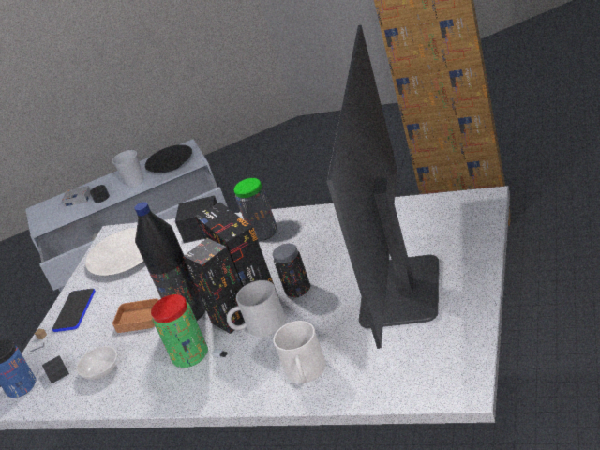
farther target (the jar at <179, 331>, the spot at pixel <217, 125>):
the spot at pixel <217, 125>
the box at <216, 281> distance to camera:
1.97 metres
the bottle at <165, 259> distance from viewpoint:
2.01 metres
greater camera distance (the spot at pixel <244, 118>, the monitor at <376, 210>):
the spot at pixel <244, 118>
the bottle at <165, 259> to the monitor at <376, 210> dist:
0.49 metres
